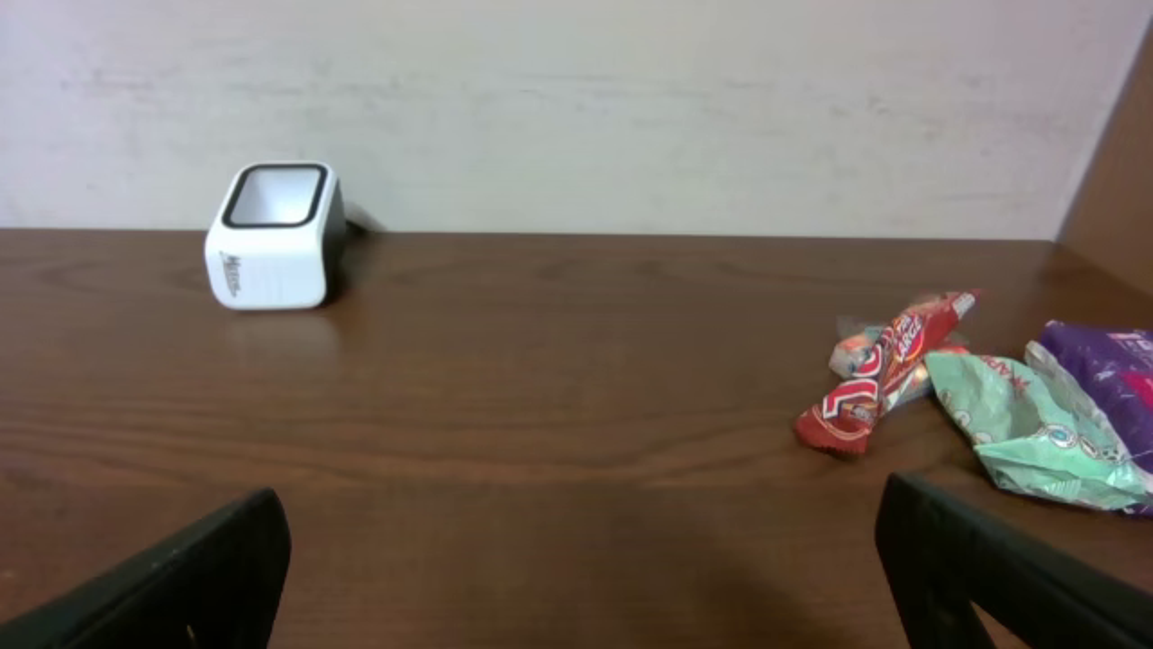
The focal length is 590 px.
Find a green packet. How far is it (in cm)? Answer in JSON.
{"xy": [1051, 458], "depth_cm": 29.8}
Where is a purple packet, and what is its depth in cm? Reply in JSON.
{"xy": [1103, 354], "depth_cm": 35.5}
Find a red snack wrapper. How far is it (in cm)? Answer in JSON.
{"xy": [835, 424], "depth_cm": 33.5}
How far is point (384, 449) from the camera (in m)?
0.339
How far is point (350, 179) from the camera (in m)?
0.574
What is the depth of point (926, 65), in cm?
53.7
